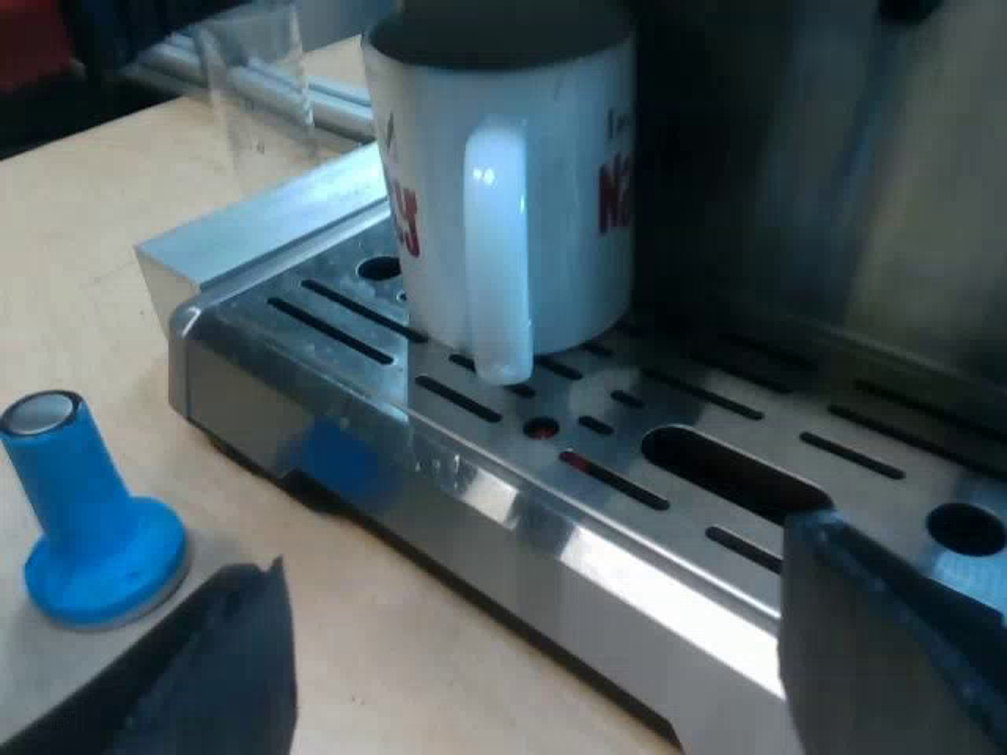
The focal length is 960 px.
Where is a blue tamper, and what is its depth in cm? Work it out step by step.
Location: (85, 519)
Opposite edges: (77, 395), (116, 623)
Size in the image = sqrt((116 - 77)^2 + (623 - 395)^2) = 231 px
Actual size: about 7.3 cm
Distance from the camera = focal length * actual size / size in the image = 960 * 7.3 / 231 = 30.3 cm
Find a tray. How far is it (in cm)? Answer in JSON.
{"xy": [472, 472], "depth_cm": 27.5}
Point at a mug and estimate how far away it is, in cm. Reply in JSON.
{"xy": [505, 173], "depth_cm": 24.5}
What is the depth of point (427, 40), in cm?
27.8
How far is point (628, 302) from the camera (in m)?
0.33
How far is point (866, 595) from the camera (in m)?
0.09
